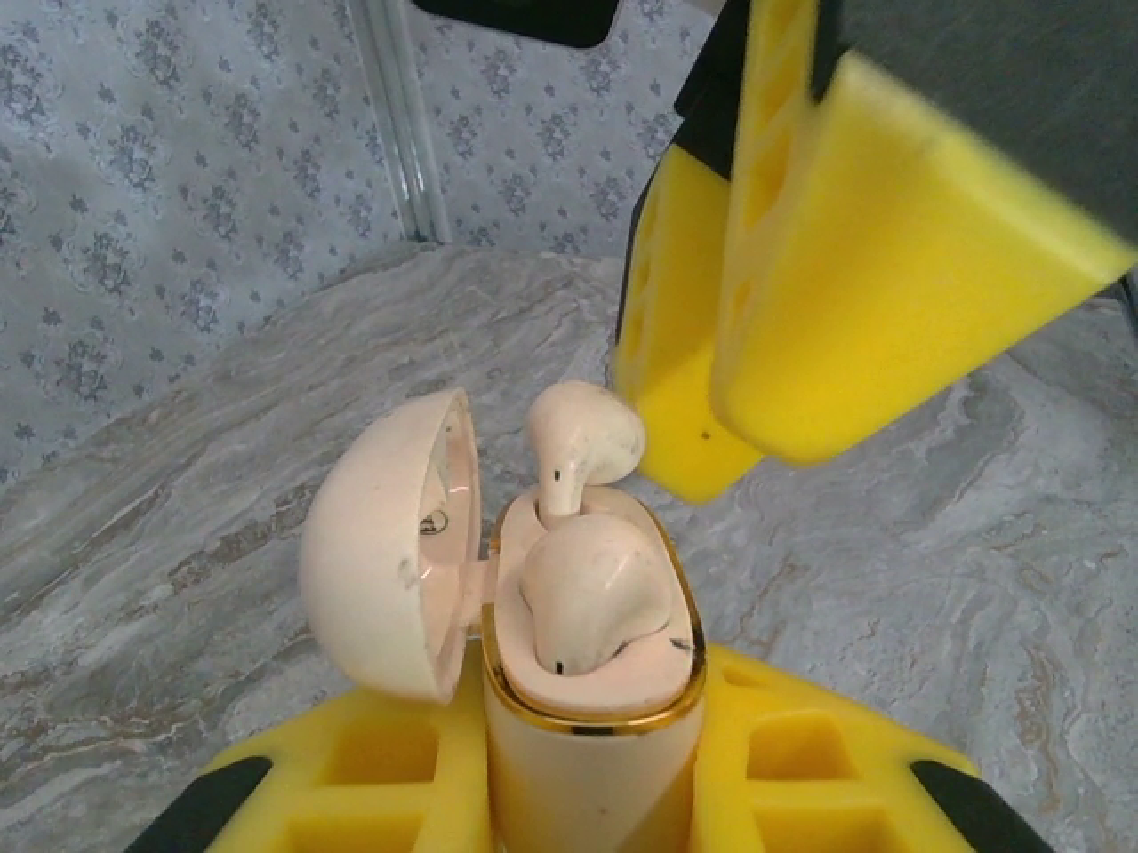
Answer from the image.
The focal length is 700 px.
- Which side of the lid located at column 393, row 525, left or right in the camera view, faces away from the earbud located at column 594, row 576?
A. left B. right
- A
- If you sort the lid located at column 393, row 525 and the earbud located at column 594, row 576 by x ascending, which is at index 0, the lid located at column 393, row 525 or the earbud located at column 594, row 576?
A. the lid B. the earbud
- A
